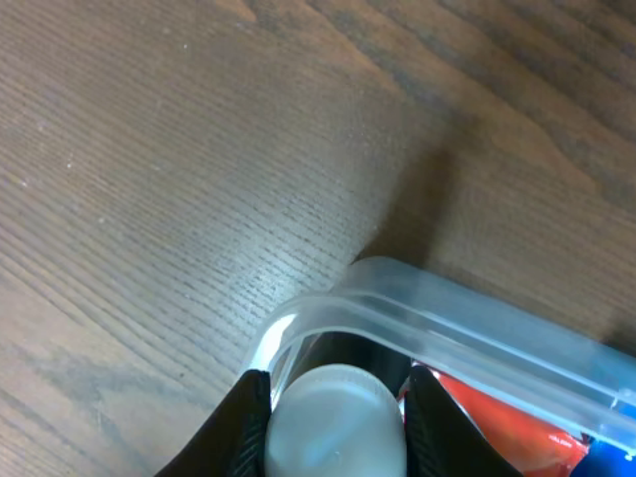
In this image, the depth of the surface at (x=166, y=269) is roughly 220 mm.
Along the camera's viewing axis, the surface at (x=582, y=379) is 174 mm out.
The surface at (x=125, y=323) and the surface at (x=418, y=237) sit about 160 mm from each other.
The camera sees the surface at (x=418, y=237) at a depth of 190 mm.
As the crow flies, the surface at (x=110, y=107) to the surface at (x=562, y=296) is 225 mm.
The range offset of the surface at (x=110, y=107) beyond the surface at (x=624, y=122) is 44 mm.
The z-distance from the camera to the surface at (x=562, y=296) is 182 mm.
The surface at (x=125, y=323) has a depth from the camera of 232 mm.
